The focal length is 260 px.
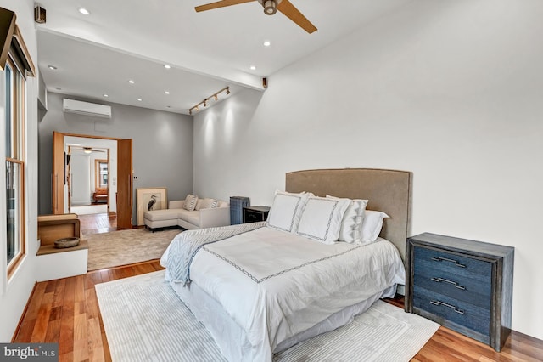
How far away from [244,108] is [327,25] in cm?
258

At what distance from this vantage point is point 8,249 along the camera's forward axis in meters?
2.07

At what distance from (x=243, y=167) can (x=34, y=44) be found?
3.50 metres

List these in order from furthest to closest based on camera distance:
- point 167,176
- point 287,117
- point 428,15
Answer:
point 167,176, point 287,117, point 428,15

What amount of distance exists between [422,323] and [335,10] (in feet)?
10.7

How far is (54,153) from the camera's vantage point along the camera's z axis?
5.42 m

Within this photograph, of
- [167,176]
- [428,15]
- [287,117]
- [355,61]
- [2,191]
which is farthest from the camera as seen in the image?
[167,176]

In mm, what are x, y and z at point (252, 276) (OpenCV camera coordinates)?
(-131, 655, 1768)

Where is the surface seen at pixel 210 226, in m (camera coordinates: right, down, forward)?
(-1.25, 0.93, 5.29)

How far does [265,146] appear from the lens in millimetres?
4797

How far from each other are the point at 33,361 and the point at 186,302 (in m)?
1.16

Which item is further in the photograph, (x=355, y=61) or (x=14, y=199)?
(x=355, y=61)

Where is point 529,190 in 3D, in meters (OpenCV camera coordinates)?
(2.07, 0.08, 2.07)

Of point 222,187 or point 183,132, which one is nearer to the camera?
point 222,187

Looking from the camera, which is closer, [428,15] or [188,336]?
[188,336]

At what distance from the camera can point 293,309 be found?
1714 mm

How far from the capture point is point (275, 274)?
1810 millimetres

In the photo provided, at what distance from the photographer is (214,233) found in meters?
2.81

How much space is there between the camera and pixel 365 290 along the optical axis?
233 cm

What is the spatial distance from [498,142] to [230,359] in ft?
9.04

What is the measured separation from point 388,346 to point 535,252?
1.39 m

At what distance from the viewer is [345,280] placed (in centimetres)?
213

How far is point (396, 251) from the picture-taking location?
2.73 metres
